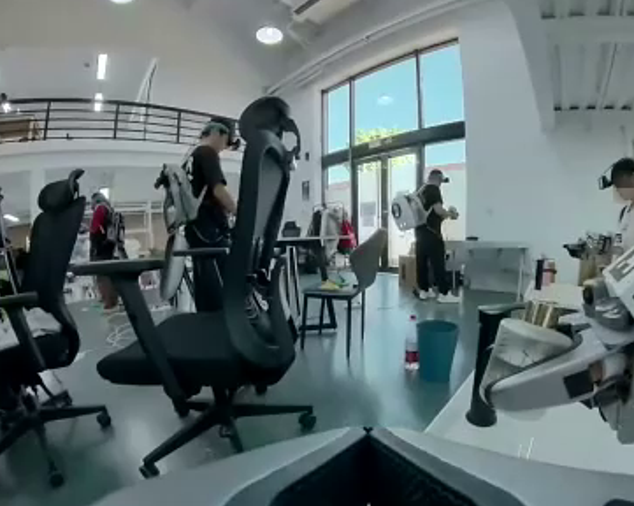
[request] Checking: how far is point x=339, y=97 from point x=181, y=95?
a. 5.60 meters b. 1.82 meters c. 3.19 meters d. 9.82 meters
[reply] c.
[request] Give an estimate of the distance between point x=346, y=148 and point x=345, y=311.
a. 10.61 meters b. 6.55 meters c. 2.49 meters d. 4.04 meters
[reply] d.
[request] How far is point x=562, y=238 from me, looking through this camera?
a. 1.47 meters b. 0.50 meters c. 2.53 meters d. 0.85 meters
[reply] c.
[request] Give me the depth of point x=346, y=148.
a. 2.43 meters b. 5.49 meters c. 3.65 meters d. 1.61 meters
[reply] b.
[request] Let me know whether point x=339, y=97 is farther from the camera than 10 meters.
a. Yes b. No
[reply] b.
